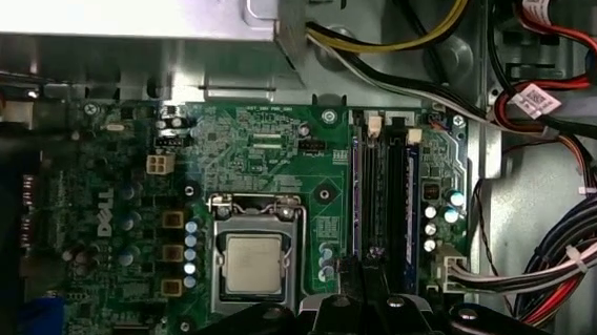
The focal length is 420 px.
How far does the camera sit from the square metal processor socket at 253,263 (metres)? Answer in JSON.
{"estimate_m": 0.226}
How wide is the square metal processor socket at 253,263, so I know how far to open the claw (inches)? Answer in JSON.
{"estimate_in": 1.2}
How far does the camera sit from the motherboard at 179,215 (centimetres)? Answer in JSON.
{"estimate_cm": 22.6}
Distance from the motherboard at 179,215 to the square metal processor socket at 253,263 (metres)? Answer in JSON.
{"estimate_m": 0.048}
